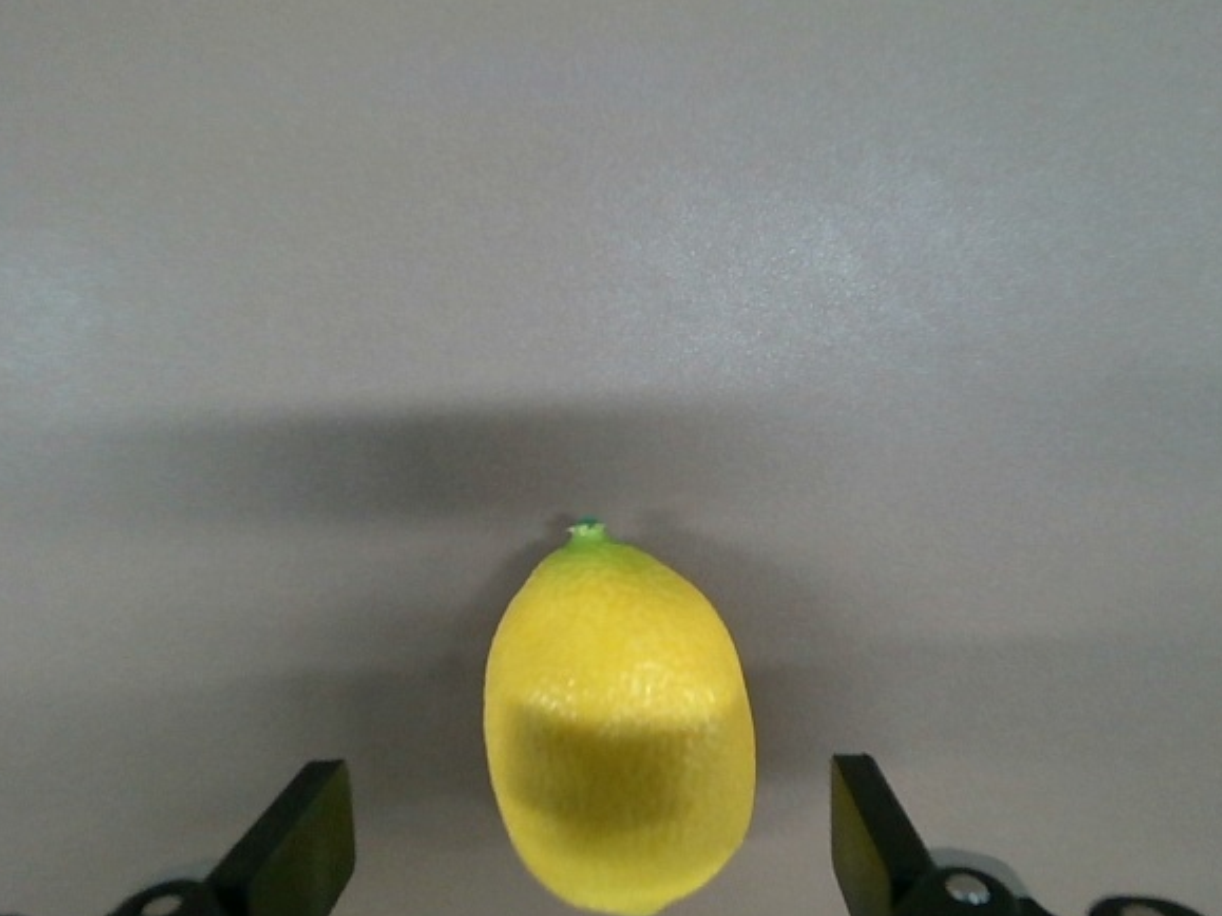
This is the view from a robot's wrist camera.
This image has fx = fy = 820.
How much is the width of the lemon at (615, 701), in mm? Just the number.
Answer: 58
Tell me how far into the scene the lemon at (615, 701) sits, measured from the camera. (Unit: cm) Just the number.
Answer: 16.7
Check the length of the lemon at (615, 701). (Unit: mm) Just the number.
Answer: 93
